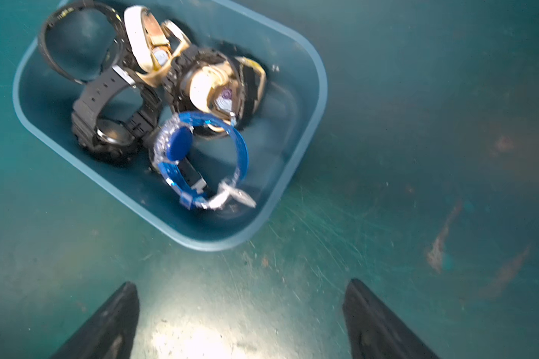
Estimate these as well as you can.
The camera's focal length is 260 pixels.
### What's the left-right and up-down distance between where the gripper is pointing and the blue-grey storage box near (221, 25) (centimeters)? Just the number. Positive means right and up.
-1.8, +8.5

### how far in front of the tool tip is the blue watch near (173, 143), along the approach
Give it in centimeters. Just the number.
12.8

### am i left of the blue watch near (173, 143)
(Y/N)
N

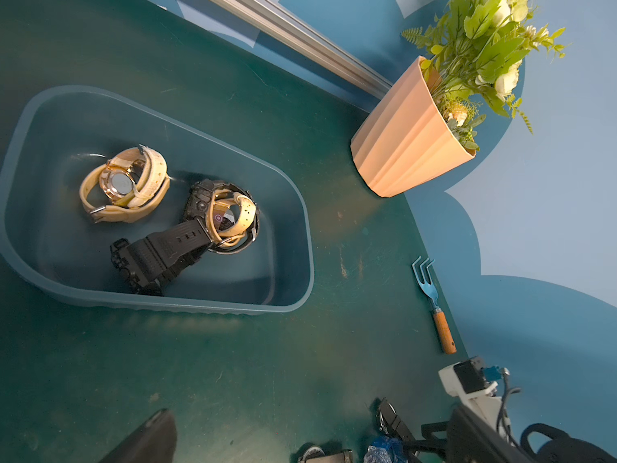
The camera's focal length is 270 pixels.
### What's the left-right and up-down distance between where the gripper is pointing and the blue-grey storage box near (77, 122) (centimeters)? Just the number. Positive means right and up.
-19.0, +7.6

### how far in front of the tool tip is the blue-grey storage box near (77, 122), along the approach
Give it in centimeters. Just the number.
17.8

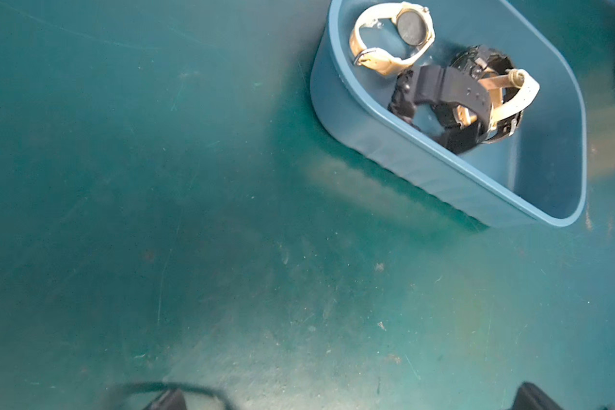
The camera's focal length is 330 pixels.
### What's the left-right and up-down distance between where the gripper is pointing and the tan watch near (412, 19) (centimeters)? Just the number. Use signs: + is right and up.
+5.0, +9.1

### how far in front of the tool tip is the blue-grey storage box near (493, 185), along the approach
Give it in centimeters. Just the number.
13.6

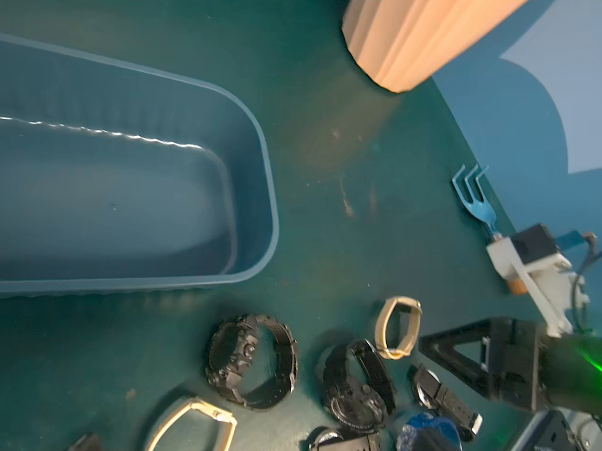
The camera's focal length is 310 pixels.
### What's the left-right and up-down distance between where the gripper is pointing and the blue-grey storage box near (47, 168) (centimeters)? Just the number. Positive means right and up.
-16.6, +3.2

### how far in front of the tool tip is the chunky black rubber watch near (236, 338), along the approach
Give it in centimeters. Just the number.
12.2

